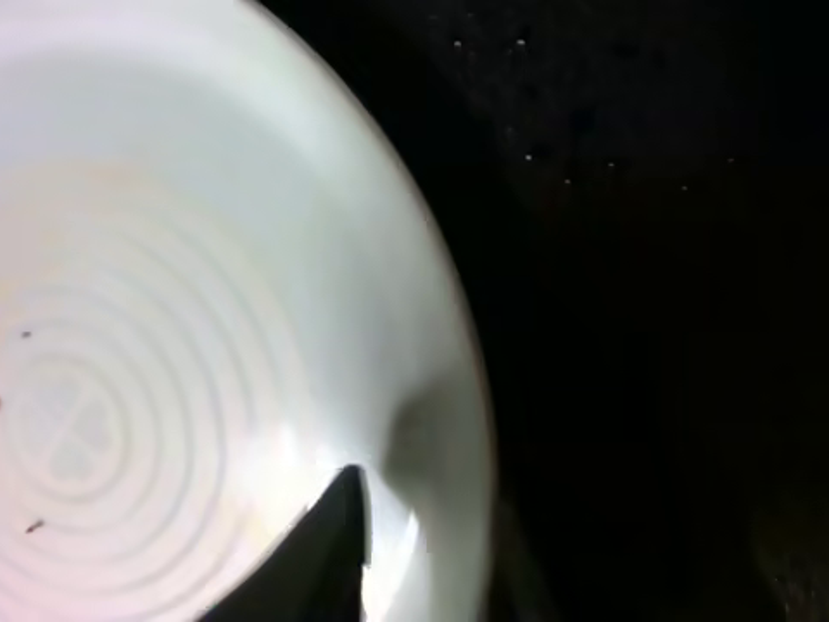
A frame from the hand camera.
Input: In the wrist camera image, what side-to-side and up-down translation aligns the tool tip with the plate at (175, 334)? I need it in millimeters.
Output: left: 48 millimeters, then up: 21 millimeters
Input: By how much should the gripper move forward to bring its tips level with the plate at (175, 334)? I need it in millimeters.
Output: about 26 millimeters
